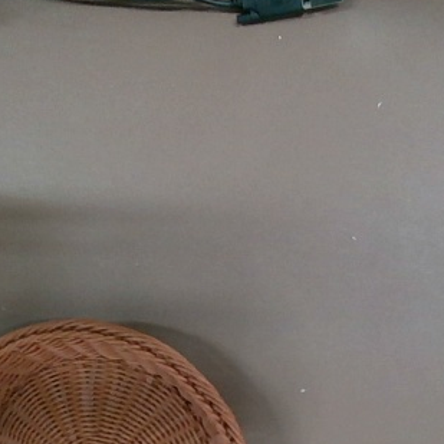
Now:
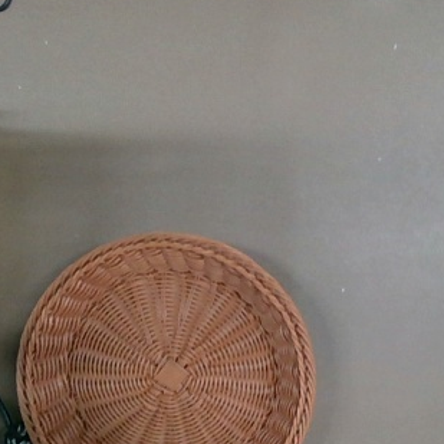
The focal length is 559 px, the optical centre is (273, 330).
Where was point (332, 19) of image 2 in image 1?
[304, 71]
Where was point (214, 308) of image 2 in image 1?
[147, 404]
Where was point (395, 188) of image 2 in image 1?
[372, 274]
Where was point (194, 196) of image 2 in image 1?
[135, 271]
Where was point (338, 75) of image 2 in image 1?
[308, 137]
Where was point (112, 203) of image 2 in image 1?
[44, 275]
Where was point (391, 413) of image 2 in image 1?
out of view
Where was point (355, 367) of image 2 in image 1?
out of view
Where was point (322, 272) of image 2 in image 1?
[279, 367]
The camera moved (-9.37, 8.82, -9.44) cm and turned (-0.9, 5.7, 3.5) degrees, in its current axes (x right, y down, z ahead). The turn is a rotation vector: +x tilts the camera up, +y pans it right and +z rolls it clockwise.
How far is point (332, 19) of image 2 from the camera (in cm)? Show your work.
Match in image 1: (304, 71)
Lens distortion: small
Without the rotation = (304, 71) rotated by (0.9, -5.7, -3.5) degrees = (232, 60)
Disparity in x = 232 − 332 = -100 px
Pixels from centre = 232 − 273 = -41 px
Depth = (focal length × move right − pixels from centre × move ahead) / disparity = (559 × (-9.37) − (-41) × (-9.44)) / (-100) = (-5237.83 − 387.04) / (-100) = -5624.87 / (-100) = 56.2 cm
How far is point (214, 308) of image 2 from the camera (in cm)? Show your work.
Match in image 1: (147, 404)
Lens distortion: small
Without the rotation = (147, 404) rotated by (0.9, -5.7, -3.5) degrees = (92, 406)
Disparity in x = 92 − 214 = -122 px
Pixels from centre = 92 − 273 = -181 px
Depth = (focal length × move right − pixels from centre × move ahead) / disparity = (559 × (-9.37) − (-181) × (-9.44)) / (-122) = (-5237.83 − 1708.64) / (-122) = -6946.47 / (-122) = 56.9 cm
